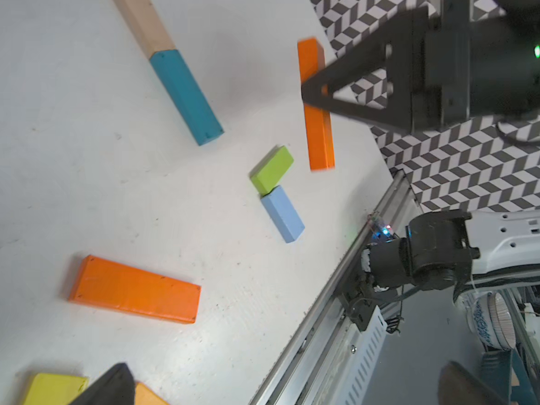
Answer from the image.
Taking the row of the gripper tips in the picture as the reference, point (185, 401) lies below it.
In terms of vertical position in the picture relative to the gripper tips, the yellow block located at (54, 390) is further down.
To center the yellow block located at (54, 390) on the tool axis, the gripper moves 127 mm left and 89 mm down.
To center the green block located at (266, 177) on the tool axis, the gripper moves 4 mm left and 62 mm down.
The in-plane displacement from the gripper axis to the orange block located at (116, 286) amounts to 110 mm left and 66 mm down.
